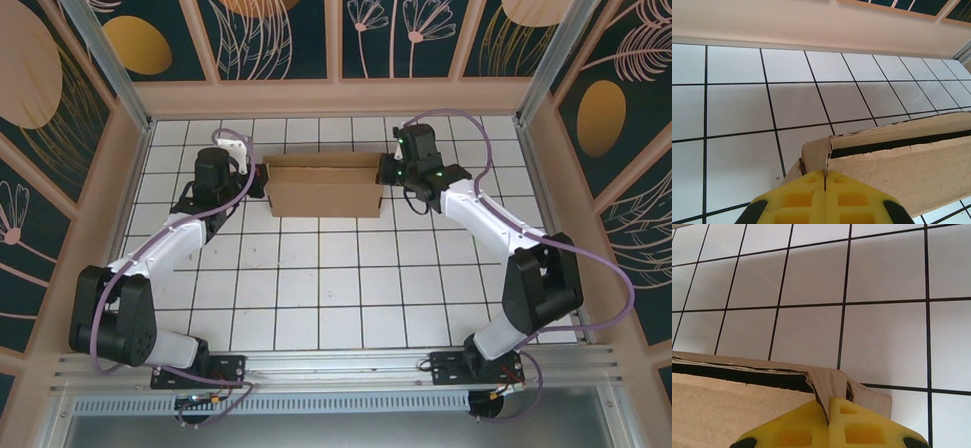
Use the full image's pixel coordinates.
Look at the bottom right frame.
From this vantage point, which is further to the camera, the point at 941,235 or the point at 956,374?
the point at 941,235

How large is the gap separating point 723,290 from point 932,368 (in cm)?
33.7

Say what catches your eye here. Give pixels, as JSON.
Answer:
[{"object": "paper box", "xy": [705, 409]}]

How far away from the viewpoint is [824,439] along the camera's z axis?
2.51 inches

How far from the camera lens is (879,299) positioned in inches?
11.35

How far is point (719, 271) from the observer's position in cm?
41.1

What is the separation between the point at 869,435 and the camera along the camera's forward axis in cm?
7.2

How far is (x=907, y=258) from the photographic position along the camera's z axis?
288 millimetres

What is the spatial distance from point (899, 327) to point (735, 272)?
0.938ft

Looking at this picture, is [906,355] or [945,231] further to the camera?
[945,231]

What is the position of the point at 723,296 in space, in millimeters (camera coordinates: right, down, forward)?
(-163, -66, 391)

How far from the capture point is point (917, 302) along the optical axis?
27.0cm

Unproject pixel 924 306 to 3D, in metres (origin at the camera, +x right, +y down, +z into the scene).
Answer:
(0.117, -0.034, 0.266)

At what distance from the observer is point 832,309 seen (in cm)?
30.9

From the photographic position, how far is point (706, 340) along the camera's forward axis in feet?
1.235

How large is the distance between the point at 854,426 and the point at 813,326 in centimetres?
24.5

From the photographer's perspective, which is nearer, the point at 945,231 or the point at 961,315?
the point at 961,315

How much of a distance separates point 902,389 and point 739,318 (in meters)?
0.255
